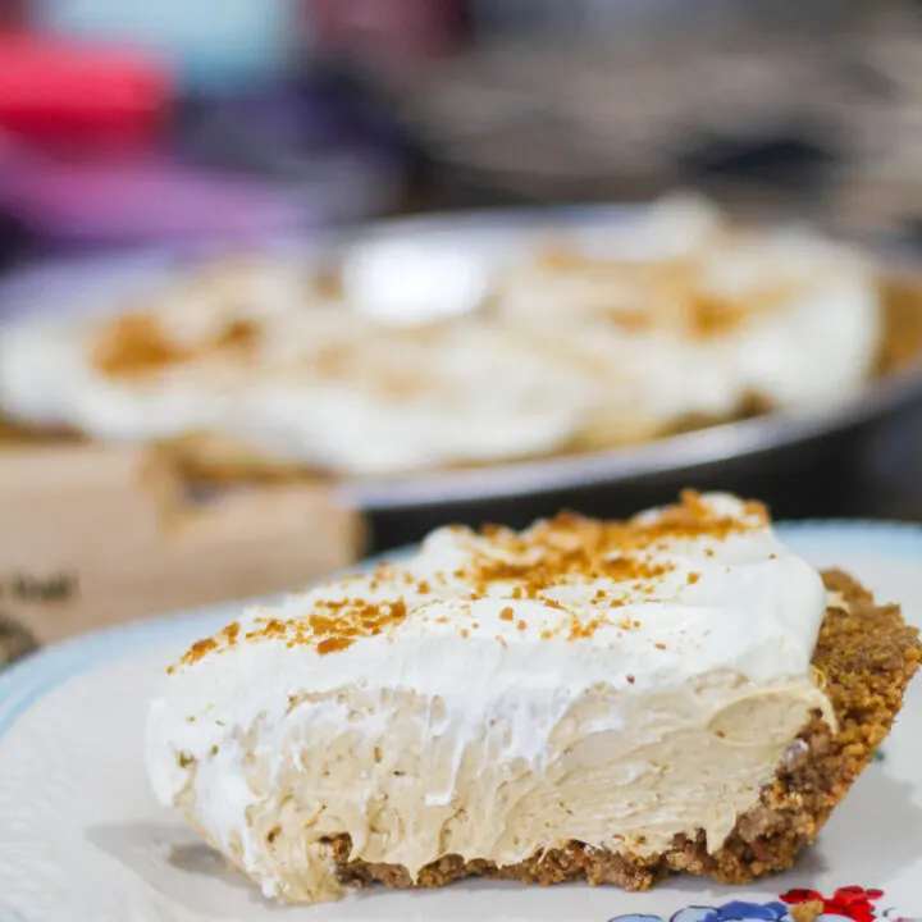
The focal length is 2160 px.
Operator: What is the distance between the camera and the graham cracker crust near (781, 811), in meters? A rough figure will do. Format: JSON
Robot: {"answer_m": 0.30}
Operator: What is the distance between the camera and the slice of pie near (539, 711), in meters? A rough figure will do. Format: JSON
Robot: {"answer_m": 0.31}
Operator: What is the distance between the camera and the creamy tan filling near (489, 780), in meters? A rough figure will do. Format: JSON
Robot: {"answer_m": 0.31}
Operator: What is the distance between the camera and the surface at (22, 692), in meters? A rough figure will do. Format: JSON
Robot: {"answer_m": 0.34}
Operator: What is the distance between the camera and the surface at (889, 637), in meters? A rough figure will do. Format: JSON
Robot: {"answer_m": 0.31}
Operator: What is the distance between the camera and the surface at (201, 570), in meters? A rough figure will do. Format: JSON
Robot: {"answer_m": 0.39}
